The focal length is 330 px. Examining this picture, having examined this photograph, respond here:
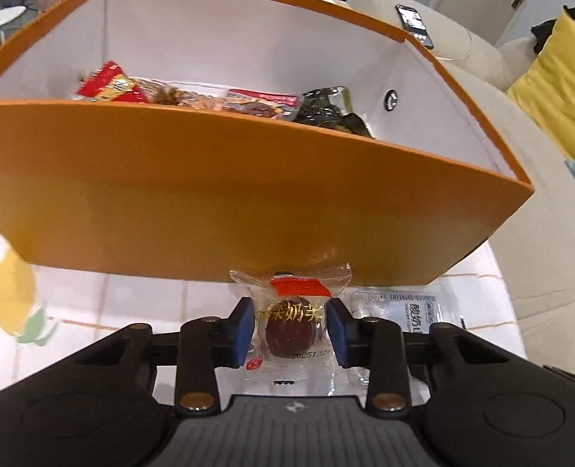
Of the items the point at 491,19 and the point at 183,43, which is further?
the point at 491,19

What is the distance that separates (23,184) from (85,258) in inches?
2.44

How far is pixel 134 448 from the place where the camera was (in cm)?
4.4

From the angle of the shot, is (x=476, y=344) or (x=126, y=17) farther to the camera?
(x=126, y=17)

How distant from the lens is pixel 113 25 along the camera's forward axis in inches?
8.73

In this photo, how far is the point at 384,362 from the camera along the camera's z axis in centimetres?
7.7

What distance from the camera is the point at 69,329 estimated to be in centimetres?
14.4

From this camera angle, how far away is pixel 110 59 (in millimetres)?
250

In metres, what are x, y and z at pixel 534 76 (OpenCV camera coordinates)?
(0.748, -0.477, 0.696)

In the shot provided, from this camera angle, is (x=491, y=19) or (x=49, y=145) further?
(x=491, y=19)

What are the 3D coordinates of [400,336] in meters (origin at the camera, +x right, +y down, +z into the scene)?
(0.034, 0.031, 0.090)

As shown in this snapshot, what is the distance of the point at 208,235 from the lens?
5.82 inches

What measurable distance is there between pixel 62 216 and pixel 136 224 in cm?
3.7

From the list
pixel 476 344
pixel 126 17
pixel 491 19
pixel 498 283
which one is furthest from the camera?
pixel 491 19

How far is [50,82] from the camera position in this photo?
15.2 cm

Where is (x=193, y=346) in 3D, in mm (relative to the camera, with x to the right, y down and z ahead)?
(-26, 31, 84)

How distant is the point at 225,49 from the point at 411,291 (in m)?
0.263

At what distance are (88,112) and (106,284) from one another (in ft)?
0.371

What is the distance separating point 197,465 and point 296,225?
115mm

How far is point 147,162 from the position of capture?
4.20 inches

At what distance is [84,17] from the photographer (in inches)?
6.72

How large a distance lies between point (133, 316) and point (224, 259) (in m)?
0.062

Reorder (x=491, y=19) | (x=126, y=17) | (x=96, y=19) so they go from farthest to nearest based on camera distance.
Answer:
(x=491, y=19) → (x=126, y=17) → (x=96, y=19)
